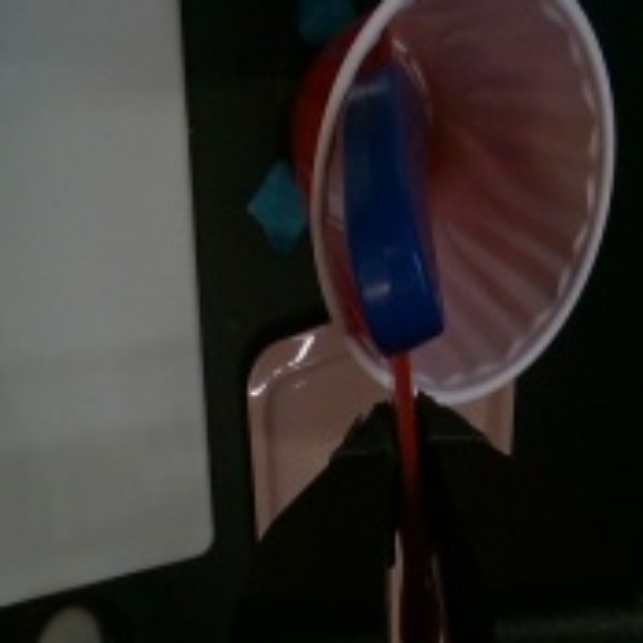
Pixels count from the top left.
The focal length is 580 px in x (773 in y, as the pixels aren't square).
Depth to the point at (522, 408), please.
1. 244 mm 2. 347 mm
=> 2. 347 mm
Depth-wise, which is further back, the point at (545, 448) or the point at (16, 182)?
1. the point at (16, 182) 2. the point at (545, 448)
=> 2. the point at (545, 448)
Which is at less depth: the point at (279, 72) or the point at (570, 264)?
1. the point at (279, 72) 2. the point at (570, 264)
=> 2. the point at (570, 264)
